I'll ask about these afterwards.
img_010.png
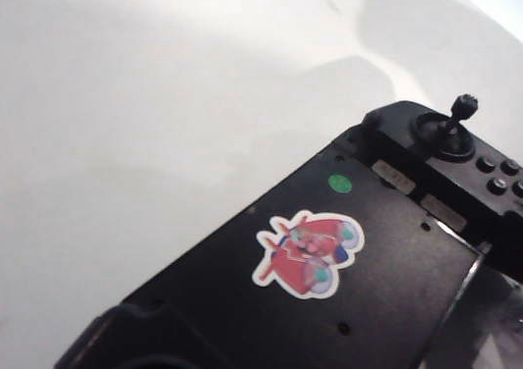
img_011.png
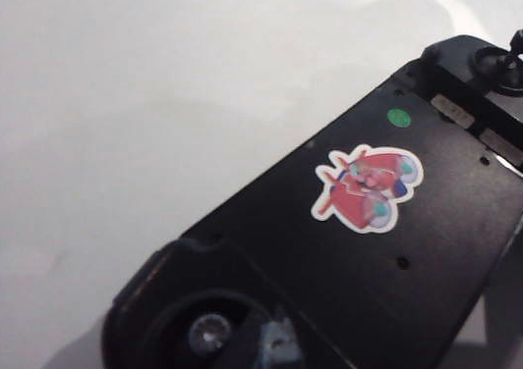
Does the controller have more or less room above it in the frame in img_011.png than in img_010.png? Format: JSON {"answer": "less"}
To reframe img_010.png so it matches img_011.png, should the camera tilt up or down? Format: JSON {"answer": "down"}
